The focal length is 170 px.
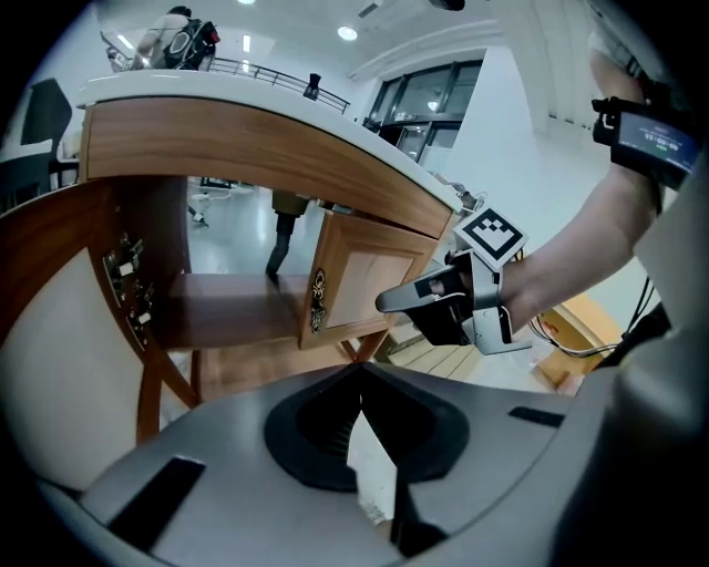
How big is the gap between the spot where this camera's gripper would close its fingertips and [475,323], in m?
0.118

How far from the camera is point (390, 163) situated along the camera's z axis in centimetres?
19.6

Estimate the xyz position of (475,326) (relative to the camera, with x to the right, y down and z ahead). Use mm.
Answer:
(120, 43, 148)

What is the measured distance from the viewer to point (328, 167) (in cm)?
16.4

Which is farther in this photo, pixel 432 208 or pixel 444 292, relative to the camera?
pixel 432 208

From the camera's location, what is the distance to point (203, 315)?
0.857 ft

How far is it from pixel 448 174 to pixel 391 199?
2.926 m

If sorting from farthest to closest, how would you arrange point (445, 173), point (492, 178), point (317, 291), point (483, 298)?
1. point (445, 173)
2. point (492, 178)
3. point (317, 291)
4. point (483, 298)

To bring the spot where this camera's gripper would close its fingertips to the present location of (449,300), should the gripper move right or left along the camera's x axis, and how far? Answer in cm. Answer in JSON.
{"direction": "right", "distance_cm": 9.3}

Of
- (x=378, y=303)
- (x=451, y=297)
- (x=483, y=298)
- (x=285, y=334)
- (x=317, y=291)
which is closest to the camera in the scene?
(x=483, y=298)

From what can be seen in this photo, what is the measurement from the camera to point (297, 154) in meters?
0.140

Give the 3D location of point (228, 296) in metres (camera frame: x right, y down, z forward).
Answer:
(-0.294, 0.028, 0.329)

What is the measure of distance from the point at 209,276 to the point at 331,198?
0.392 meters

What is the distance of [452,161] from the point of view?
2127mm

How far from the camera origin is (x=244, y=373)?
0.435m

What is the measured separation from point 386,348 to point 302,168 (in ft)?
2.581

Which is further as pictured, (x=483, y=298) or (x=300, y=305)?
(x=300, y=305)

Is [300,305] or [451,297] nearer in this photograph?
[451,297]

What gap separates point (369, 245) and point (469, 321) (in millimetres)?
179

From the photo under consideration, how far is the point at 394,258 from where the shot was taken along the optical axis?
32.2 centimetres

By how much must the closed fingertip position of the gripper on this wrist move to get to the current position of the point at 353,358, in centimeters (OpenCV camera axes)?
(-2.2, 24.2, 52.6)

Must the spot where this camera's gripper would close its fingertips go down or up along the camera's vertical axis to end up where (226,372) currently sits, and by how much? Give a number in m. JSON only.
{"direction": "down", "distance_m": 0.223}

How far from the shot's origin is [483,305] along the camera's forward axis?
142 mm

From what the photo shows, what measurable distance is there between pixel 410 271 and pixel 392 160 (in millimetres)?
242

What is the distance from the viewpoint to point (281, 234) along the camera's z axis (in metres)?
0.365

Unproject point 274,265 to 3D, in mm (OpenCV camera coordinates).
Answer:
(-229, -52, 434)

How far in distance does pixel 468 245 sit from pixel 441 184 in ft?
0.596
